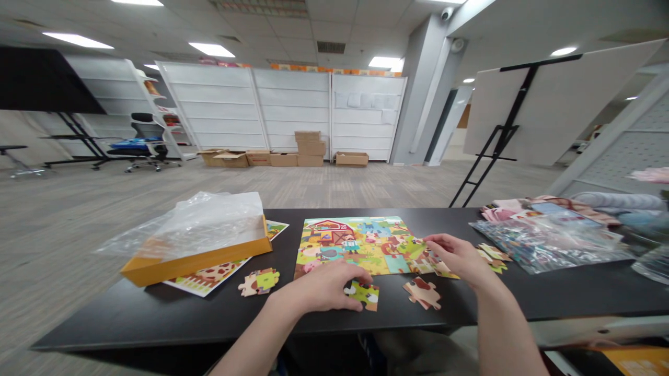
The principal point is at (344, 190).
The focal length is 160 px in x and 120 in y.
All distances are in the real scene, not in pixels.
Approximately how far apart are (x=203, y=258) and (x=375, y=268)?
0.364 meters

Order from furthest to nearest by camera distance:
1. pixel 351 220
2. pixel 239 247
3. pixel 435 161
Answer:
pixel 435 161 → pixel 351 220 → pixel 239 247

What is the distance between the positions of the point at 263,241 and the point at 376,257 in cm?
26.3

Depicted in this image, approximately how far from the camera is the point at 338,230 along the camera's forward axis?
464 millimetres

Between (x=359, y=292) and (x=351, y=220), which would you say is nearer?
(x=359, y=292)

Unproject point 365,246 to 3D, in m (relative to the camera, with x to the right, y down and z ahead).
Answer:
(0.052, 0.185, 0.406)

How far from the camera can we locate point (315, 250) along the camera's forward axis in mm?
390

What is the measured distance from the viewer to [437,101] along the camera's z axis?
2.470 meters

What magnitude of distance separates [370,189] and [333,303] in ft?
6.101

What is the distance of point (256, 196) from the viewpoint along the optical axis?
524 mm

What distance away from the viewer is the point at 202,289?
290mm

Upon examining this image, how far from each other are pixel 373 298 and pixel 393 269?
85 mm

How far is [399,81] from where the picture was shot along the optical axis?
2367 millimetres

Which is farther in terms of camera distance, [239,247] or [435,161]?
[435,161]

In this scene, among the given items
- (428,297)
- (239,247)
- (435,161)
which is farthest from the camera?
(435,161)

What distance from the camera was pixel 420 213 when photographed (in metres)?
1.616

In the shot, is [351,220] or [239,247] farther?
[351,220]

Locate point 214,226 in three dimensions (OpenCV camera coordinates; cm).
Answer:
(-29.4, 10.6, 36.5)

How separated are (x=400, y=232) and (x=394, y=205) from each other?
4.163 ft

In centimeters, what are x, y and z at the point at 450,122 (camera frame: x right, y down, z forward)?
(183.8, -156.4, 281.0)

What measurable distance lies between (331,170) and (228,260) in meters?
2.480

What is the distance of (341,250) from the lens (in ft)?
1.286

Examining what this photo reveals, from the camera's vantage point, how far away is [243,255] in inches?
14.12
